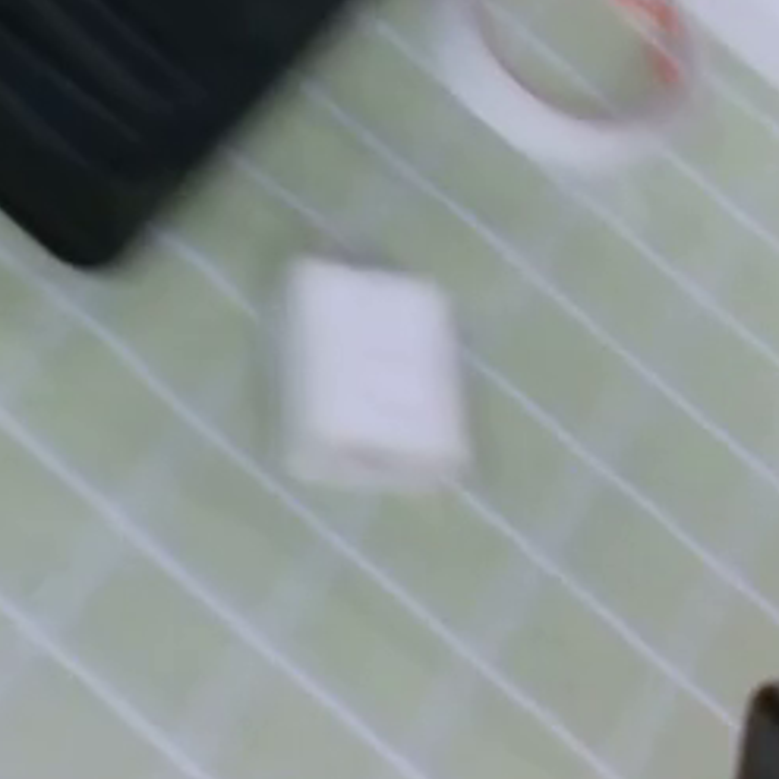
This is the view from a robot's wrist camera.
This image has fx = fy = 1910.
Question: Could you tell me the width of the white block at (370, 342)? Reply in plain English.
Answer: The white block at (370, 342) is roughly 4.9 cm across.

